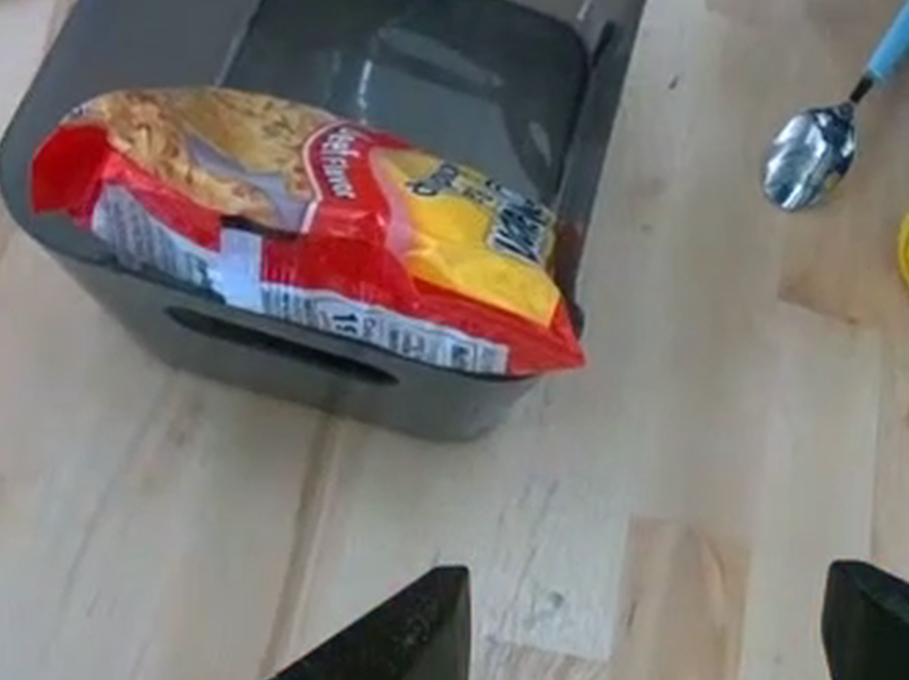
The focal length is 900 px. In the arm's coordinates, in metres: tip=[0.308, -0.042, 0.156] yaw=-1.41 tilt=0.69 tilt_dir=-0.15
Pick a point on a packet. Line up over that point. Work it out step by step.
Packet: pixel (246, 196)
Spot straight below the gripper: (470, 670)
Gap right in the picture ≈ -0.062 m
Gap up in the picture ≈ 0.087 m
Picture right, in the arm's axes = (cos(yaw), sin(yaw)) = (cos(-1.41), sin(-1.41)) = (0.160, -0.987)
Picture up, in the arm's axes = (-sin(yaw), cos(yaw)) = (0.987, 0.160)
Move = gap right × picture right + gap up × picture up = -0.062 × (0.160, -0.987) + 0.087 × (0.987, 0.160) = (0.076, 0.075) m
Target = tip + move = (0.308, -0.042) + (0.076, 0.075) = (0.384, 0.033) m
Length of the move = √(0.076² + 0.075²) = 0.107 m
Already lined up (within 0.02 m)? 0.107 ≥ 0.02, so no
